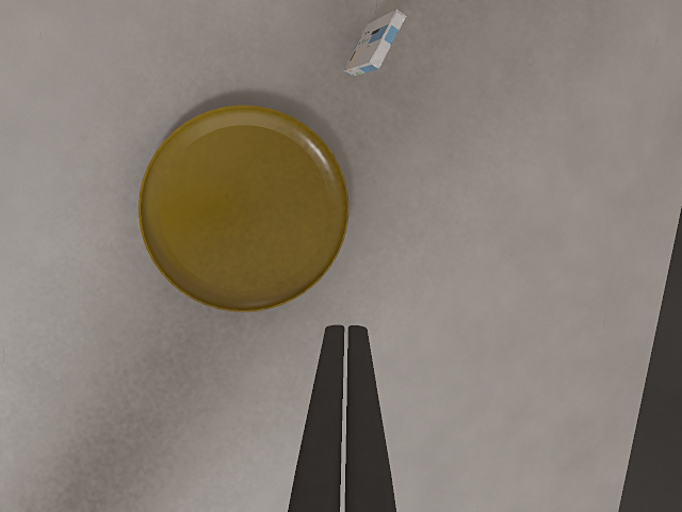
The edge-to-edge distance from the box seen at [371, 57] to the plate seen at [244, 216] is 0.045 metres.
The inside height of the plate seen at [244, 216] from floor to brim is 0.009 metres.
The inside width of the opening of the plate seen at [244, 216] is 0.133 metres.
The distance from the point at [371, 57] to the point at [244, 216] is 0.130 metres.
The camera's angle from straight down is 21 degrees.
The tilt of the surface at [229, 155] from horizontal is 0 degrees.
